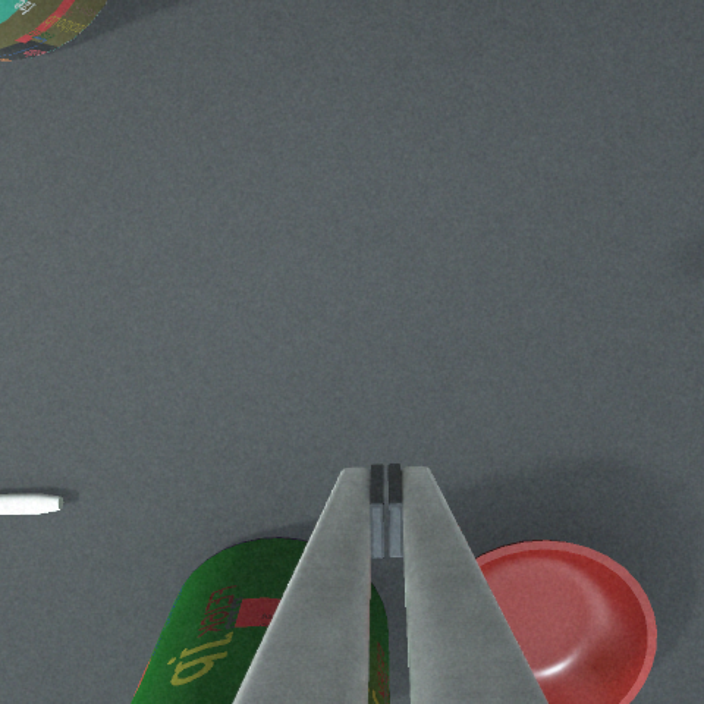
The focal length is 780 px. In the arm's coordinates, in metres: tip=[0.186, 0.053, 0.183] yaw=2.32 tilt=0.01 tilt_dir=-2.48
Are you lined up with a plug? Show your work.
Plug: pixel (9, 503)
Where the gripper would land: (383, 348)
Offset right in the image ≈ -0.119 m
Offset up in the image ≈ -0.047 m
Image right, in the arm's axes = (cos(yaw), sin(yaw)) = (cos(2.32), sin(2.32)) = (-0.681, 0.732)
Image up, in the arm's axes = (-sin(yaw), cos(yaw)) = (-0.732, -0.681)
Move = offset right × image right + offset up × image up = -0.119 × (-0.681, 0.732) + (-0.047) × (-0.732, -0.681) = (0.115, -0.055) m
Goal = tip + move = (0.186, 0.053) + (0.115, -0.055) = (0.301, -0.002) m
Distance to move = √(0.115² + (-0.055)²) = 0.127 m
Lined up (within 0.02 m)? 0.127 ≥ 0.02, so no
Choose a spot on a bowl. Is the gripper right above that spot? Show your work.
Bowl: pixel (574, 619)
Where the gripper would land: (383, 348)
Offset right in the image ≈ 0.064 m
Offset up in the image ≈ -0.097 m
Image right, in the arm's axes = (cos(yaw), sin(yaw)) = (cos(2.32), sin(2.32)) = (-0.681, 0.732)
Image up, in the arm's axes = (-sin(yaw), cos(yaw)) = (-0.732, -0.681)
Move = offset right × image right + offset up × image up = 0.064 × (-0.681, 0.732) + (-0.097) × (-0.732, -0.681) = (0.027, 0.113) m
Goal = tip + move = (0.186, 0.053) + (0.027, 0.113) = (0.213, 0.166) m
Distance to move = √(0.027² + 0.113²) = 0.116 m
Lined up (within 0.02 m)? 0.116 ≥ 0.02, so no
